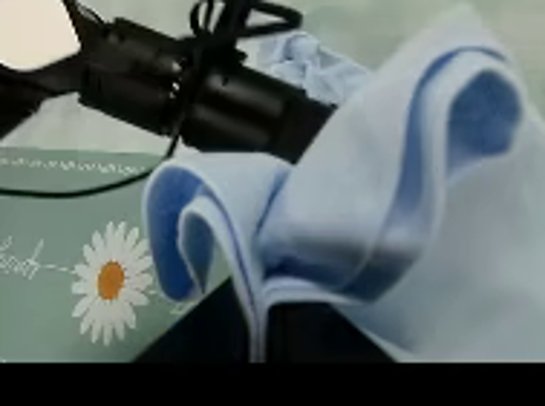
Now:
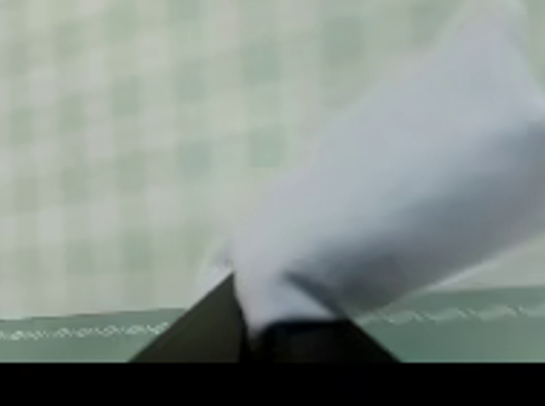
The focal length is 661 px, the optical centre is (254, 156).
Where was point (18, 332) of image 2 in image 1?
[109, 156]
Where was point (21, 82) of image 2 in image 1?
out of view
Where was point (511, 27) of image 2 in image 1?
out of view
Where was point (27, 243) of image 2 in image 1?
hidden
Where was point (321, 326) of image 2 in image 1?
on the gripper
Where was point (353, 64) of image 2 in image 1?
out of view
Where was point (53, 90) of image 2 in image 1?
out of view
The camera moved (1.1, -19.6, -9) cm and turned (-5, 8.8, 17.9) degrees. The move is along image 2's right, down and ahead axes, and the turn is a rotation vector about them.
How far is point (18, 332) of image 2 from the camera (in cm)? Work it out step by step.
In image 1: (109, 156)
Lens distortion: small
Corrected for the turn = (109, 156) rotated by (5, -8.8, -17.9) degrees = (-2, 161)
Disparity in y = 161 - 332 = -171 px
Pixels from centre = 161 - 156 = 5 px
Depth = (focal length * move down - pixels from centre * move ahead) / disparity = (661 * (-19.6) - 5 * (-9)) / (-171) = (-12955.6 - (-45)) / (-171) = -12910.6 / (-171) = 75.5 cm
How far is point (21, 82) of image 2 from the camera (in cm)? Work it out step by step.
In image 1: out of view, so can't triangulate
Depth by eye: about 76.6 cm
